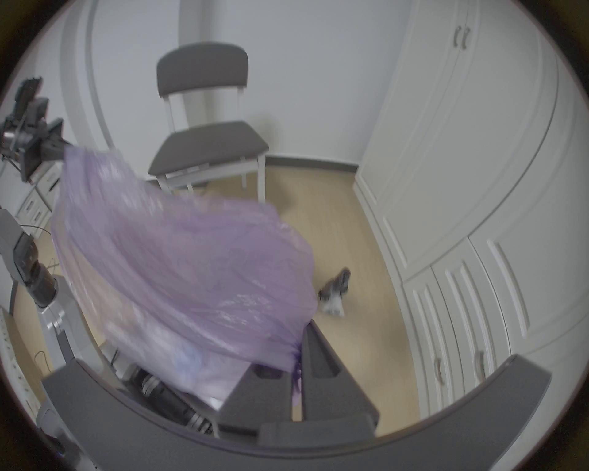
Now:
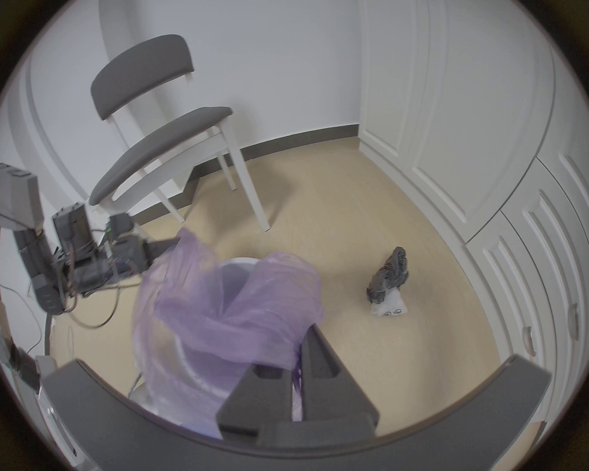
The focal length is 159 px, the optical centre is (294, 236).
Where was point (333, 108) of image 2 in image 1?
[344, 147]
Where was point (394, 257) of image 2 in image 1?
[341, 273]
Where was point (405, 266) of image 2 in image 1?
[346, 281]
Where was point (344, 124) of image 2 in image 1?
[347, 161]
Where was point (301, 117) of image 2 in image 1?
[315, 146]
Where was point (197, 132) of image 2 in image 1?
[243, 156]
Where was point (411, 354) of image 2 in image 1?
[340, 346]
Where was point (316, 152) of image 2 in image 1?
[318, 178]
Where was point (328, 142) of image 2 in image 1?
[330, 172]
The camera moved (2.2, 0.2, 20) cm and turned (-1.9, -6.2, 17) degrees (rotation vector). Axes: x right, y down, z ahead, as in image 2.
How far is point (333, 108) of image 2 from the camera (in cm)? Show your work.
Same point in image 1: (344, 147)
Lens distortion: too large to triangulate
Estimated depth ~ 83.4 cm
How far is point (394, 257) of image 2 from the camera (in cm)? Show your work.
Same point in image 1: (341, 273)
Lens distortion: too large to triangulate
Estimated depth ~ 33.4 cm
